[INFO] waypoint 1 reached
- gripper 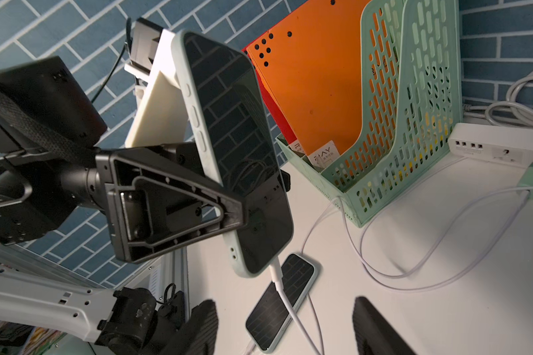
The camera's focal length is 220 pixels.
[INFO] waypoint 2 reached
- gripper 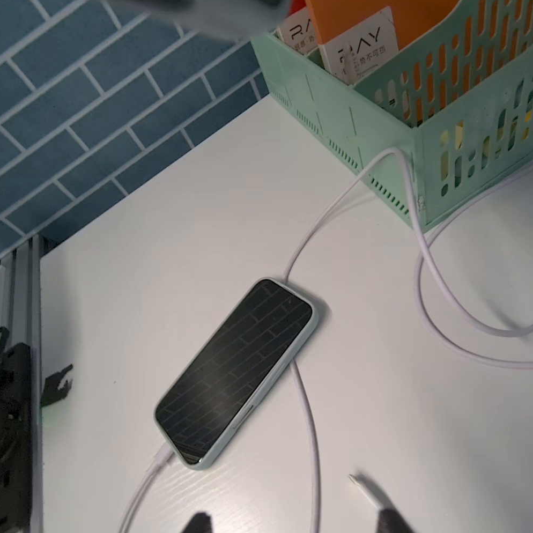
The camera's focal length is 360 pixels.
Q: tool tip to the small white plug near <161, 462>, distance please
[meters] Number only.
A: 0.219
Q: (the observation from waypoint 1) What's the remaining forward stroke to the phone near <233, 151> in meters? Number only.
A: 0.065
